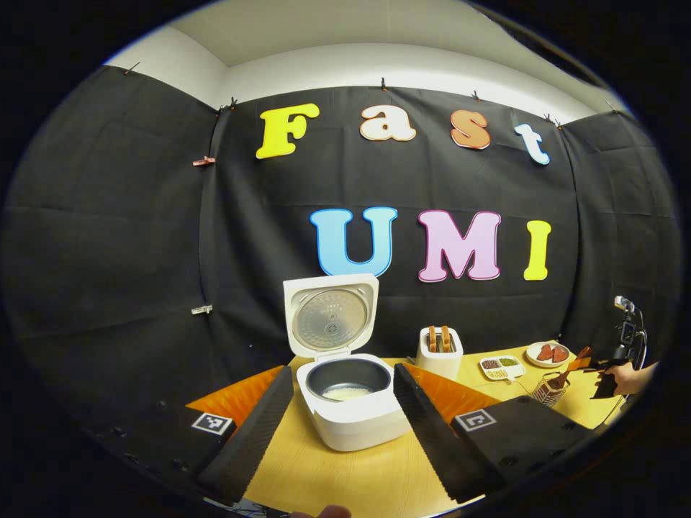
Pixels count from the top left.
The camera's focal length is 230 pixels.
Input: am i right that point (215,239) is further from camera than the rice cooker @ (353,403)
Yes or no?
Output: yes
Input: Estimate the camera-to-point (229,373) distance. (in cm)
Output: 90.3 centimeters
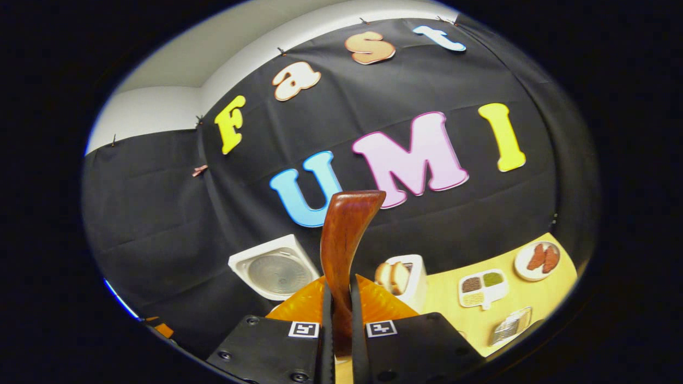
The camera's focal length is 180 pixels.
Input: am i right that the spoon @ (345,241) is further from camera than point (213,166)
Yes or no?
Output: no
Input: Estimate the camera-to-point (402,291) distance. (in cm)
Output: 36.3 centimeters
